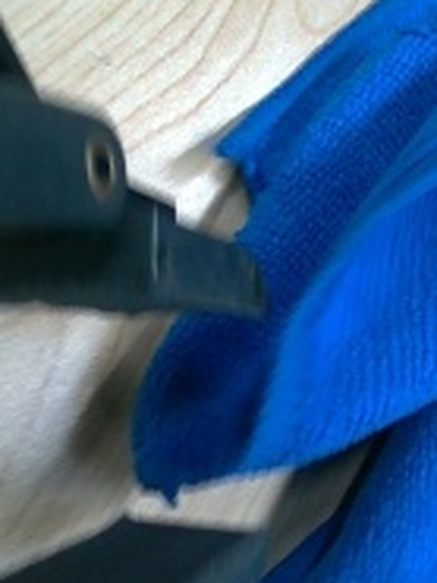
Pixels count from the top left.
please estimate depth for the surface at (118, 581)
I'd estimate 7.6 centimetres.
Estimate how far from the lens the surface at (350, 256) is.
The camera is 10.3 centimetres from the surface at (350, 256).
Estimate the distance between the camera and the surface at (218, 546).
Roughly 8.4 centimetres from the viewpoint.
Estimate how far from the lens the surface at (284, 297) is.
Looks like 10.6 centimetres.
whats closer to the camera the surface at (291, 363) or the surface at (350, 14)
The surface at (291, 363) is closer to the camera.
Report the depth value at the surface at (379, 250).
10.9 centimetres from the camera.
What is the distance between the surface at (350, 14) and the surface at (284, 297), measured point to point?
Around 8.5 centimetres.
